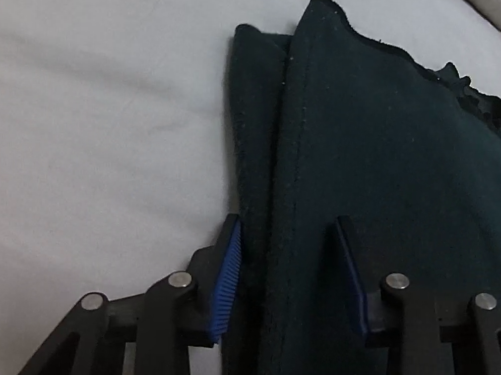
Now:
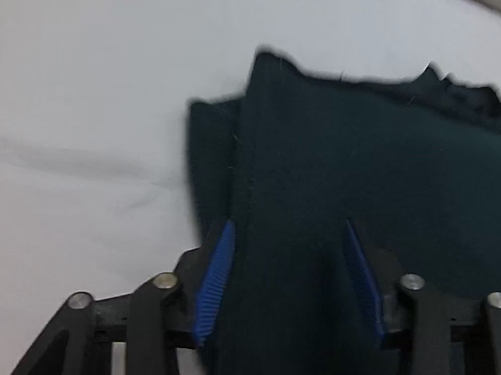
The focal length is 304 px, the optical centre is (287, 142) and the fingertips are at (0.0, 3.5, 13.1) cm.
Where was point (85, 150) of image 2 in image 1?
[108, 57]
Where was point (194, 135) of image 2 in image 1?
[243, 64]
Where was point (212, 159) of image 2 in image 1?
[261, 92]
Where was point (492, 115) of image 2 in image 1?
[495, 124]
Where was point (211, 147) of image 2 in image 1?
[261, 79]
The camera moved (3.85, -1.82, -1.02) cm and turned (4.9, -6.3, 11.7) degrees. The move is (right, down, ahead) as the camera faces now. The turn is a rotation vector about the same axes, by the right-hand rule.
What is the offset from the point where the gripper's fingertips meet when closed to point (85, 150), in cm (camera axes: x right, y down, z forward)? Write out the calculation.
Match in image 1: (108, 57)
Lens distortion: too large to triangulate
Estimated depth ≈ 15.3 cm
Right of the camera ≈ -12.1 cm
Down from the camera ≈ 0.5 cm
From the fingertips = (right, down, depth) - fingertips = (-12.1, 0.5, 15.3) - (0.0, 3.5, 13.1) = (-12.1, -3.0, 2.2) cm
Would the fingertips close on that exact spot? no
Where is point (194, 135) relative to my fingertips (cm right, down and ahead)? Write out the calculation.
Match in image 1: (243, 64)
Lens distortion: small
Without the rotation = (243, 64) rotated by (-4.9, 6.3, -11.7) degrees = (265, 99)
Parallax in x = 265 - 194 = 71 px
Pixels from centre = 265 - 287 = -22 px
Depth = (focal length × move right - pixels from centre × move ahead) / parallax = (304 × 3.85 - (-22) × (-1.02)) / 71 = (1170.4 - 22.44) / 71 = 1147.96 / 71 = 16.2 cm
Right of the camera ≈ -5.1 cm
Down from the camera ≈ -0.3 cm
From the fingertips = (right, down, depth) - fingertips = (-5.1, -0.3, 16.2) - (0.0, 3.5, 13.1) = (-5.1, -3.8, 3.1) cm
Would the fingertips close on that exact spot? no
